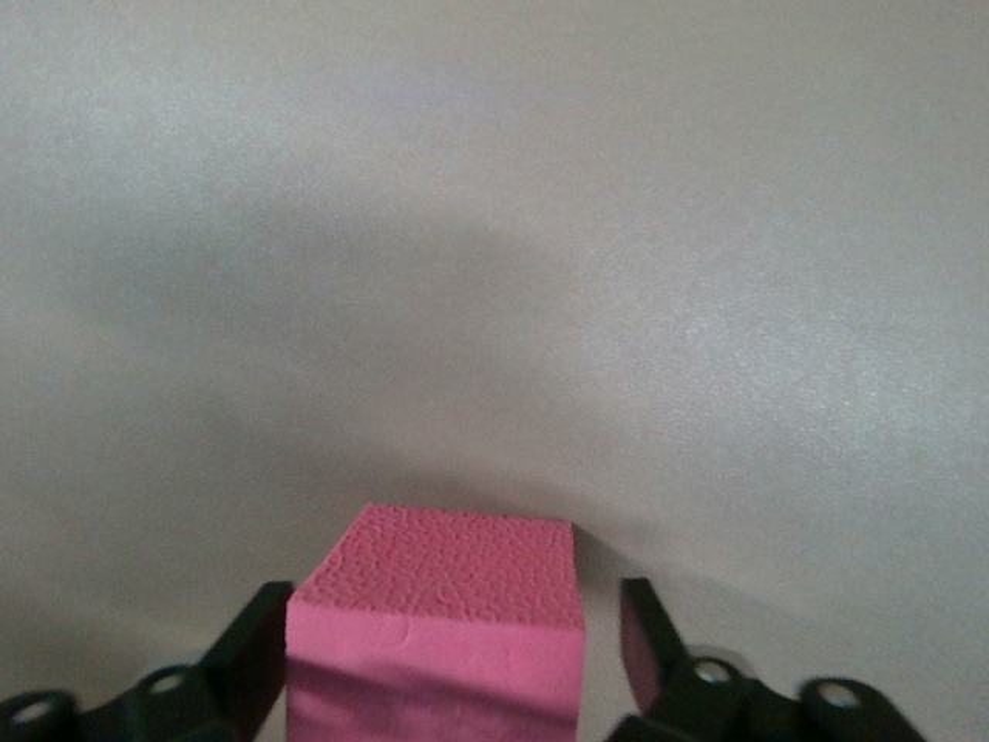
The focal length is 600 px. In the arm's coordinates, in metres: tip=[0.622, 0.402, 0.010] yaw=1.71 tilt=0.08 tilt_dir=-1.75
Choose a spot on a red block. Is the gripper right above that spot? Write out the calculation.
Red block: pixel (436, 626)
Where the gripper would land: (458, 591)
Gap right in the picture ≈ 0.002 m
Gap up in the picture ≈ 0.017 m, after correcting for the viewing angle (in raw pixels, the point is below the landing spot)
Picture right, in the arm's axes = (cos(yaw), sin(yaw)) = (cos(1.71), sin(1.71)) = (-0.139, 0.990)
Picture up, in the arm's axes = (-sin(yaw), cos(yaw)) = (-0.990, -0.139)
Move = gap right × picture right + gap up × picture up = 0.002 × (-0.139, 0.990) + 0.017 × (-0.990, -0.139) = (-0.017, 0.000) m
New position = tip + move = (0.622, 0.402) + (-0.017, 0.000) = (0.605, 0.402) m
Distance to move = √((-0.017)² + 0.000²) = 0.017 m
Lined up (within 0.02 m)? 0.017 < 0.02, so yes
